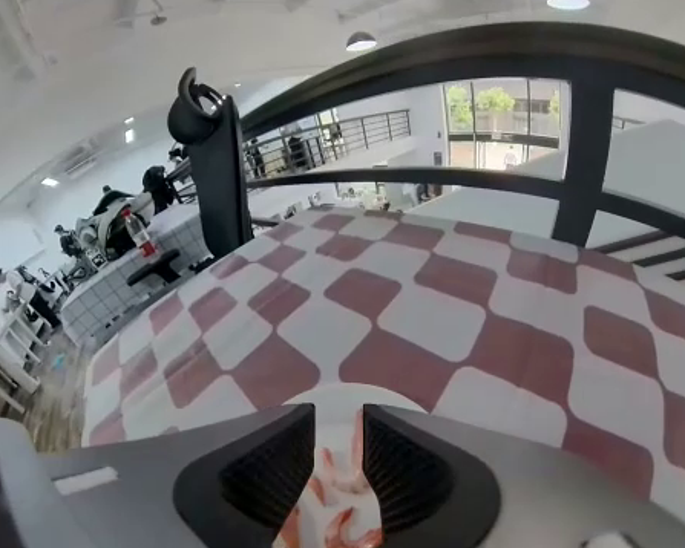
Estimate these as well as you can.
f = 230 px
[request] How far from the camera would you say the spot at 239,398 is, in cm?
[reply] 17.9 cm.
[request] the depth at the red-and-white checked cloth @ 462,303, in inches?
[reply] 8.2 in.
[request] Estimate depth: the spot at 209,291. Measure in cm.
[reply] 33.9 cm.
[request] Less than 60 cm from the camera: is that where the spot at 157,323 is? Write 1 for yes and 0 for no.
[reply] 1
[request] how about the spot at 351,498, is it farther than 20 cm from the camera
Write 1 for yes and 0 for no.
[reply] 0
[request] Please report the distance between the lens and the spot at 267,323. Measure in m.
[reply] 0.250 m.
